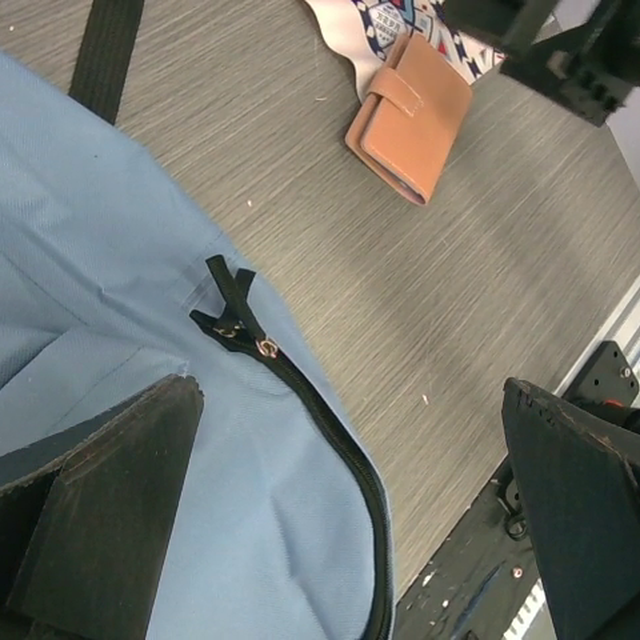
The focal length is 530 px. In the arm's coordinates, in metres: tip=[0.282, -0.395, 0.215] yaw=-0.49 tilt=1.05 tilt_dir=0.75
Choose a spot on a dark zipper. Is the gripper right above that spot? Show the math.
Dark zipper: pixel (236, 330)
Going straight down, the gripper lands at: (231, 380)
Offset right in the image: about 0.005 m
Offset up in the image: about 0.024 m
Image right, in the arm's axes = (cos(yaw), sin(yaw)) = (cos(-0.49), sin(-0.49)) = (0.882, -0.471)
Image up, in the arm's axes = (-sin(yaw), cos(yaw)) = (0.471, 0.882)
Move = offset right * image right + offset up * image up = 0.005 * (0.882, -0.471) + 0.024 * (0.471, 0.882) = (0.016, 0.019) m
Goal = tip + move = (0.282, -0.395) + (0.016, 0.019) = (0.298, -0.376) m
Distance to move = sqrt(0.016^2 + 0.019^2) = 0.025 m
Lined up (within 0.02 m)? 0.025 >= 0.02, so no
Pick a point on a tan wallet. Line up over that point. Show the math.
Tan wallet: pixel (403, 132)
Going straight down, the gripper lands at: (231, 380)
Offset right in the image: about 0.134 m
Offset up in the image: about 0.172 m
Image right, in the arm's axes = (cos(yaw), sin(yaw)) = (cos(-0.49), sin(-0.49)) = (0.882, -0.471)
Image up, in the arm's axes = (-sin(yaw), cos(yaw)) = (0.471, 0.882)
Move = offset right * image right + offset up * image up = 0.134 * (0.882, -0.471) + 0.172 * (0.471, 0.882) = (0.199, 0.089) m
Goal = tip + move = (0.282, -0.395) + (0.199, 0.089) = (0.481, -0.306) m
Distance to move = sqrt(0.199^2 + 0.089^2) = 0.218 m
Lined up before moving (within 0.02 m)? 0.218 >= 0.02, so no
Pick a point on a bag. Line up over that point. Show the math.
Bag: pixel (88, 286)
Going straight down, the gripper lands at: (231, 380)
Offset right in the image: about -0.062 m
Offset up in the image: about 0.042 m
Image right, in the arm's axes = (cos(yaw), sin(yaw)) = (cos(-0.49), sin(-0.49)) = (0.882, -0.471)
Image up, in the arm's axes = (-sin(yaw), cos(yaw)) = (0.471, 0.882)
Move = offset right * image right + offset up * image up = -0.062 * (0.882, -0.471) + 0.042 * (0.471, 0.882) = (-0.035, 0.066) m
Goal = tip + move = (0.282, -0.395) + (-0.035, 0.066) = (0.247, -0.329) m
Distance to move = sqrt((-0.035)^2 + 0.066^2) = 0.075 m
Lined up before moving (within 0.02 m)? 0.075 >= 0.02, so no
